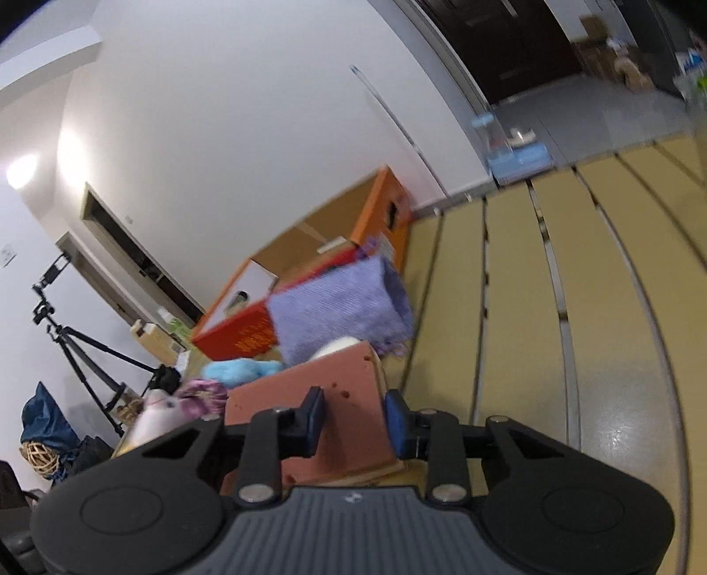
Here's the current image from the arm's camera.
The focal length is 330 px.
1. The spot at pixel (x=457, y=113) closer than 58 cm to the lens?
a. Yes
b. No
b
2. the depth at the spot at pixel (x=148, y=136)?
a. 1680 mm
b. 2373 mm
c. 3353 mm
a
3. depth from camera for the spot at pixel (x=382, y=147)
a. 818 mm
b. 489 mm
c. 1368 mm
c
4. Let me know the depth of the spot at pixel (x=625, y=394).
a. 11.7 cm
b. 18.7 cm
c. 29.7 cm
a
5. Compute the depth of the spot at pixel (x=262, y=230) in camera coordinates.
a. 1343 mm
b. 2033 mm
b
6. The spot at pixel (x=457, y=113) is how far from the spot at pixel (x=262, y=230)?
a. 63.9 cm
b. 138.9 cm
b
